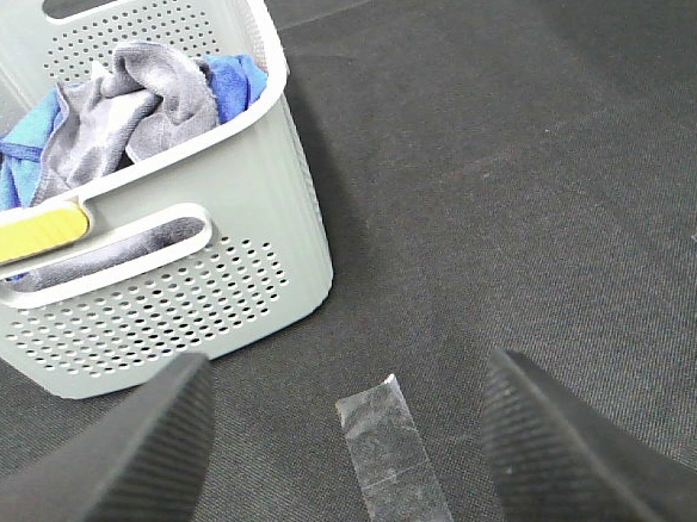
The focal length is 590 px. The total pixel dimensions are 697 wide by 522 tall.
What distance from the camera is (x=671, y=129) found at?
49.6cm

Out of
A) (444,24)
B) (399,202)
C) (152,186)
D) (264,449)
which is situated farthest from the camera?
(444,24)

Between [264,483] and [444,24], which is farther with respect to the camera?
[444,24]

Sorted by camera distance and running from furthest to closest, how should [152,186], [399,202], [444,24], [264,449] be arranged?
[444,24]
[399,202]
[264,449]
[152,186]

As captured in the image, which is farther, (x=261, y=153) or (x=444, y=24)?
(x=444, y=24)

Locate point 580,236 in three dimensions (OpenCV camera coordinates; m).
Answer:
(0.175, -0.019, 0.447)

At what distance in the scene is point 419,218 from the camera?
0.488m

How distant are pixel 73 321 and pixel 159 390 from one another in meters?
0.302

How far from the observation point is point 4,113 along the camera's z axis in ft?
1.786

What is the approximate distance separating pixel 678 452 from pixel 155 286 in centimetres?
31.9

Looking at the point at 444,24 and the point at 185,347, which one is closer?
the point at 185,347

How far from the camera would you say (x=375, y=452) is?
377mm

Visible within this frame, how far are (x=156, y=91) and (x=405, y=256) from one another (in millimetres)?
228

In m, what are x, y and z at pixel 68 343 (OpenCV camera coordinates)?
(-0.179, 0.053, 0.382)

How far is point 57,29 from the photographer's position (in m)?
0.566

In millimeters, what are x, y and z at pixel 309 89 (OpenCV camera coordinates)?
(-42, -186, 632)

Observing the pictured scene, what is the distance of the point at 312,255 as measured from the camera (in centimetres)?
40.9

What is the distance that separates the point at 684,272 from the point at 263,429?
1.010 feet

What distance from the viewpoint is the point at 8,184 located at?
48.6 cm

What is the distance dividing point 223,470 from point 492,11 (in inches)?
21.69

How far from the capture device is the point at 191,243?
340mm

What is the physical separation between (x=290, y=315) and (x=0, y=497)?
36.1 centimetres

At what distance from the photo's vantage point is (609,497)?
73mm
